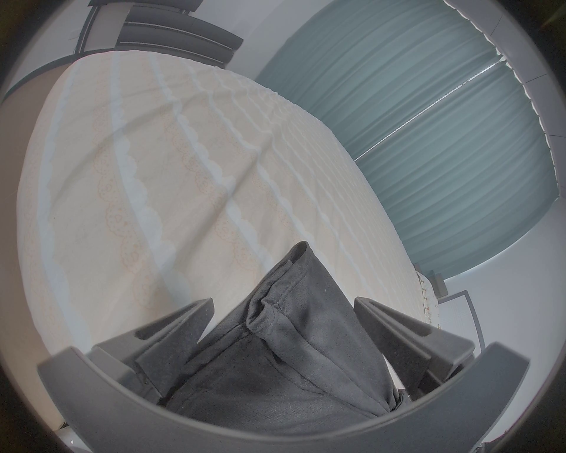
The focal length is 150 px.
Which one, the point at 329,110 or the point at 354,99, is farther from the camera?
the point at 329,110

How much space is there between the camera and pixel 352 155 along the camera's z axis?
4.513ft

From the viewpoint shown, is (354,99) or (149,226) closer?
(149,226)

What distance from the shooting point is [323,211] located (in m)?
0.27

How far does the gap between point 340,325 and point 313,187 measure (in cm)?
22.8

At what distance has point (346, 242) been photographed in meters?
0.28

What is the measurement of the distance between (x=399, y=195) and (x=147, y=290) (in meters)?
1.75

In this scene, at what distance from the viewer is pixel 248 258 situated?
5.19 inches

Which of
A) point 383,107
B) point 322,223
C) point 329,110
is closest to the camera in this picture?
point 322,223

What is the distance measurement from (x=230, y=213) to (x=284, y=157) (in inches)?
6.87

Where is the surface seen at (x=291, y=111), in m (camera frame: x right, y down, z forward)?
(0.032, -0.452, 0.508)

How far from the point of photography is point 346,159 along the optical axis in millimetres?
765

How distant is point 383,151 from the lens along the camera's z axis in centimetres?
120.3

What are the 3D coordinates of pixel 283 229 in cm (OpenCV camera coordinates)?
(0.1, 0.3, 17.7)

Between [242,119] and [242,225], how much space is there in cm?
21.4

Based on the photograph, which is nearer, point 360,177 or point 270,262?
point 270,262

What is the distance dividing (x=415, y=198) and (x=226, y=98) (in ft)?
5.55

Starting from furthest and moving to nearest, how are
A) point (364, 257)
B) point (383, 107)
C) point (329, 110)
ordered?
point (329, 110)
point (383, 107)
point (364, 257)

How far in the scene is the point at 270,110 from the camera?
35.1 cm

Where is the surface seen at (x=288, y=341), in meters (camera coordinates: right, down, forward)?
(0.004, 0.090, 0.102)

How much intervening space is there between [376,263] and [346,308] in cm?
24.6

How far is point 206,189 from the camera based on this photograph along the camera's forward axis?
0.13 m

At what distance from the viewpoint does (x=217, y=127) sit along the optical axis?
177mm
